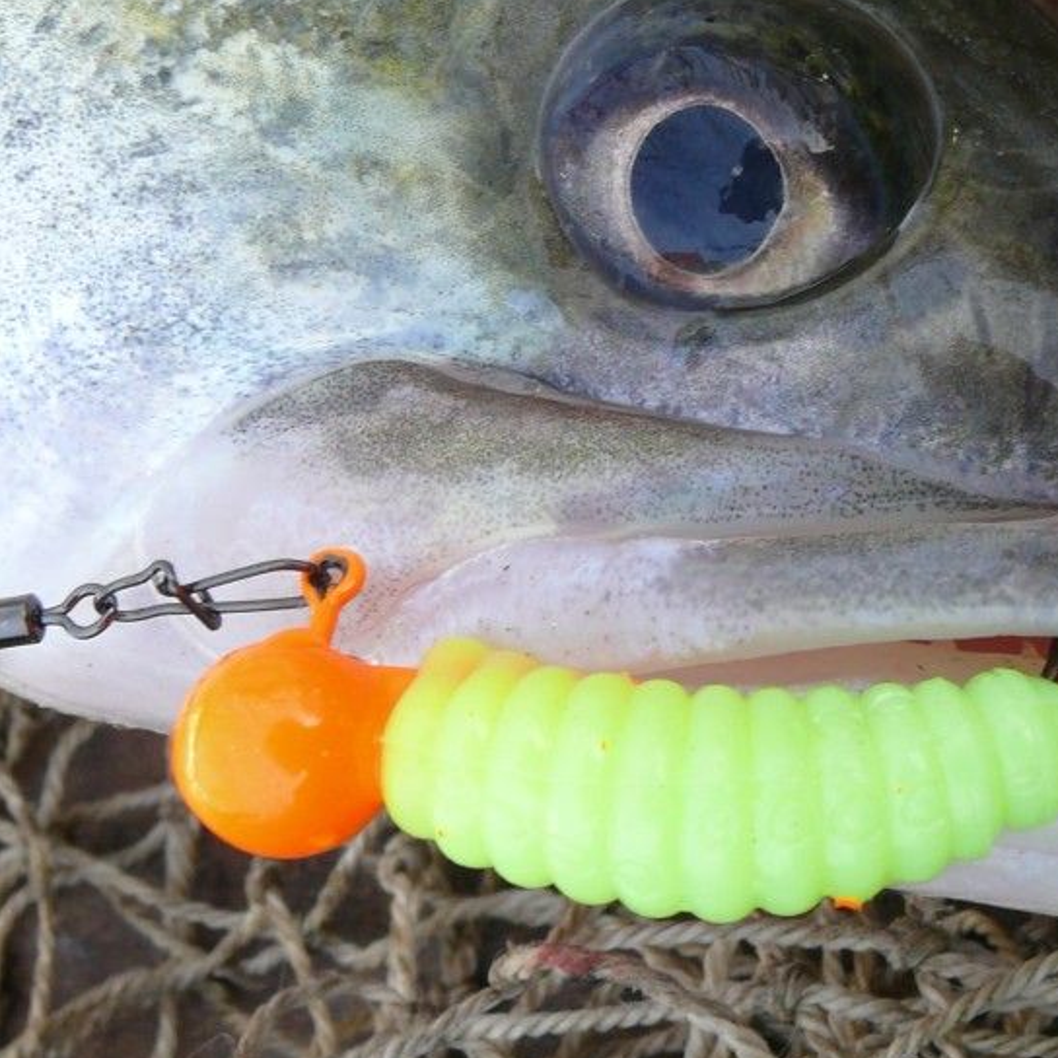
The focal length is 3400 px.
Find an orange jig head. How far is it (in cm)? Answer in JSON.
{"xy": [290, 734], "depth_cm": 19.7}
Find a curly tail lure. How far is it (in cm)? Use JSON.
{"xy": [825, 810], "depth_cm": 18.6}
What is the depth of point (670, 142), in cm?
20.2
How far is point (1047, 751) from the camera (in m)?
0.19
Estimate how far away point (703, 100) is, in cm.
20.4
